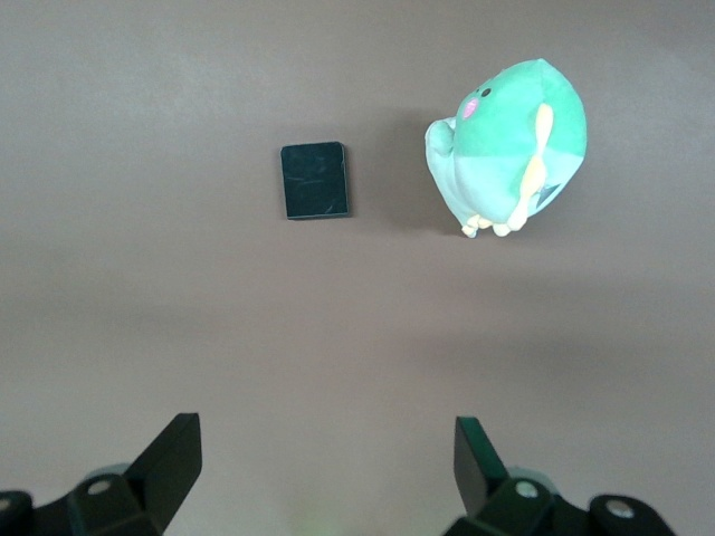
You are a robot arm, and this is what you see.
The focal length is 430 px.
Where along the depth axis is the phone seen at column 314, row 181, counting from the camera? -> Looks like 0.498 m.
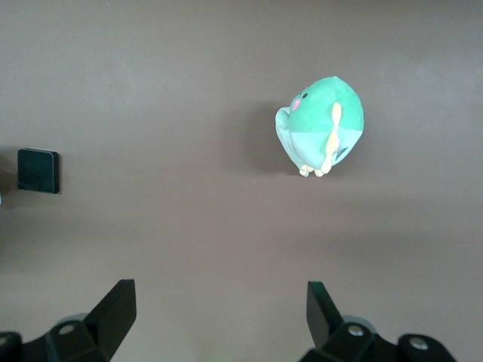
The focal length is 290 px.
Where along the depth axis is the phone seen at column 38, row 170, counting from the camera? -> Looks like 0.573 m.
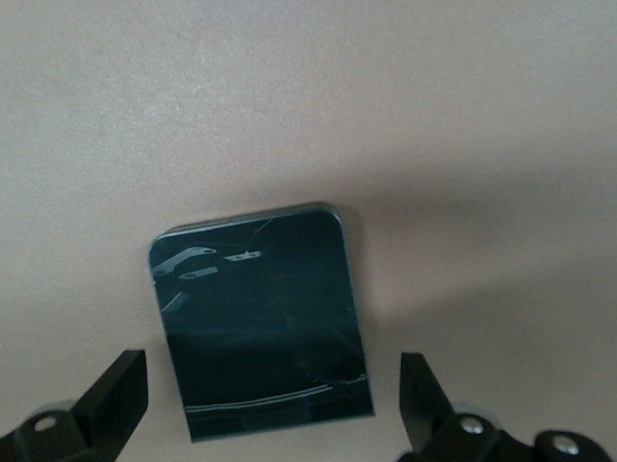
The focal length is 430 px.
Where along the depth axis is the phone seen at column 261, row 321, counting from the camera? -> Looks like 0.160 m.
